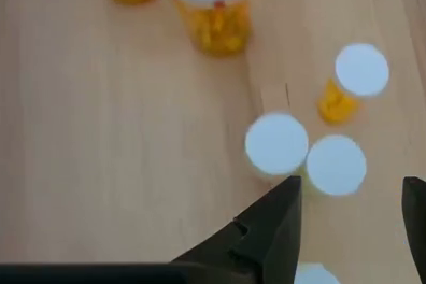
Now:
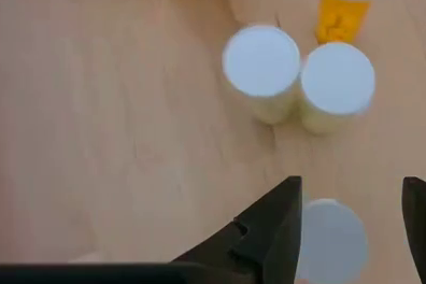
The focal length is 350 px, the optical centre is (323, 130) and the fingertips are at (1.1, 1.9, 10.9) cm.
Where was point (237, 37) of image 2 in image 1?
[258, 121]
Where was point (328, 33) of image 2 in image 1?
[329, 109]
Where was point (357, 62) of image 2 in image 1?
[353, 156]
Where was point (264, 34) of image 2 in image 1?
[280, 120]
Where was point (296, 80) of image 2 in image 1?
[302, 162]
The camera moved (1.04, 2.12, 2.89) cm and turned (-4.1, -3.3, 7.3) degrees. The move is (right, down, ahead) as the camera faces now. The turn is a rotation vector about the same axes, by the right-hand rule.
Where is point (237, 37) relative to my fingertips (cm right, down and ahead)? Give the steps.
Match in image 1: (258, 121)
Lens distortion: small
Without the rotation = (258, 121) rotated by (4.1, 3.3, -7.3) degrees = (276, 103)
Shift in y = 103 - 37 = 66 px
Pixels from centre = 103 - 130 = -27 px
Depth = (focal length · move down - pixels from centre · move ahead) / shift = (350 · 2.12 - (-27) · 2.89) / 66 = (742 - (-78.03)) / 66 = 820.03 / 66 = 12.4 cm
Right of the camera = (x - centre x) · depth / focal length = (237 - 323) · 12.4 / 350 = -3.0 cm
Down from the camera = (y - centre y) · depth / focal length = (37 - 130) · 12.4 / 350 = -3.3 cm
From the fingertips = (right, down, depth) - fingertips = (-3.0, -3.3, 12.4) - (1.1, 1.9, 10.9) = (-4.1, -5.2, 1.5) cm
Between the fingers? no
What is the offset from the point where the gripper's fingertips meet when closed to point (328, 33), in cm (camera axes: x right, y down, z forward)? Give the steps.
Match in image 1: (329, 109)
Lens distortion: small
Without the rotation = (329, 109) rotated by (4.1, 3.3, -7.3) degrees = (345, 82)
Shift in y = 82 - 33 = 49 px
Pixels from centre = 82 - 130 = -48 px
Depth = (focal length · move down - pixels from centre · move ahead) / shift = (350 · 2.12 - (-48) · 2.89) / 49 = (742 - (-138.72)) / 49 = 880.72 / 49 = 18.0 cm
Right of the camera = (x - centre x) · depth / focal length = (328 - 323) · 18.0 / 350 = 0.3 cm
Down from the camera = (y - centre y) · depth / focal length = (33 - 130) · 18.0 / 350 = -5.0 cm
From the fingertips = (right, down, depth) - fingertips = (0.3, -5.0, 18.0) - (1.1, 1.9, 10.9) = (-0.8, -6.9, 7.1) cm
Between the fingers? no
